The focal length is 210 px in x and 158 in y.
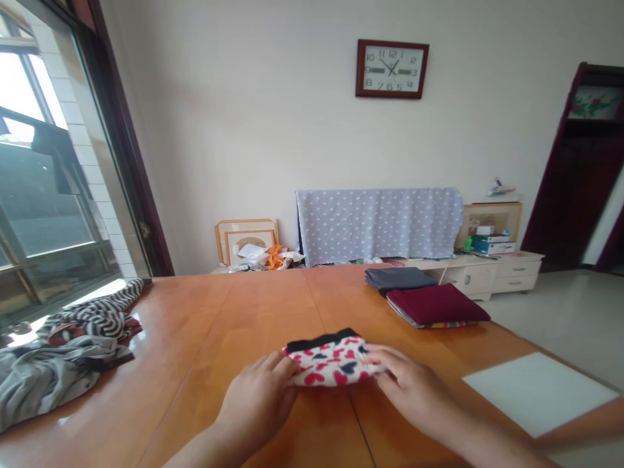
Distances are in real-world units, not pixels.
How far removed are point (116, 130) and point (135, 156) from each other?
17.0 cm

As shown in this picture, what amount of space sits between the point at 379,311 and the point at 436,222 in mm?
1468

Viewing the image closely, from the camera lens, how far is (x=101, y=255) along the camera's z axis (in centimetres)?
297.2

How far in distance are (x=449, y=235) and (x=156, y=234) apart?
89.81 inches

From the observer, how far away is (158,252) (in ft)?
4.536

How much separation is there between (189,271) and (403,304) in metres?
1.801

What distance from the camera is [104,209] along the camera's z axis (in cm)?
130.1

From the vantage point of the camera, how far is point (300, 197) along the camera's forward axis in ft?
4.666

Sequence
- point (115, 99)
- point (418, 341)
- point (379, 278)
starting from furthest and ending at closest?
point (115, 99), point (379, 278), point (418, 341)

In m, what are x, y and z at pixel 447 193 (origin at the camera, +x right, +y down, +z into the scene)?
(1.058, -0.415, 1.690)

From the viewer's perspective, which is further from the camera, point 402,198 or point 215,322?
point 402,198

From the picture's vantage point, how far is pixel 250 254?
5.257 feet

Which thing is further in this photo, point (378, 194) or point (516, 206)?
point (516, 206)

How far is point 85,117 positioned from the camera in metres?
1.070

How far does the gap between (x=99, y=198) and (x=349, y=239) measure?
66.96 inches

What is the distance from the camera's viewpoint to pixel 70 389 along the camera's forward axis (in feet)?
1.175

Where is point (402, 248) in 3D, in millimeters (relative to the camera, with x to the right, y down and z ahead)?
(745, 164, 1731)

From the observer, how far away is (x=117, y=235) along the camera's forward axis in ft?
4.399

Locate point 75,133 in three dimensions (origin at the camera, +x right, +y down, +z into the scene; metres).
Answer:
(-1.308, -0.732, 1.132)

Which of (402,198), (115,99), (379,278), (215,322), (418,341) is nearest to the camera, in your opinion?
(418,341)

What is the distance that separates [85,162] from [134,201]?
1.261 feet

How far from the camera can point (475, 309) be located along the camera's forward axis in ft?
1.790

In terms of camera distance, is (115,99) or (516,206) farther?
(516,206)
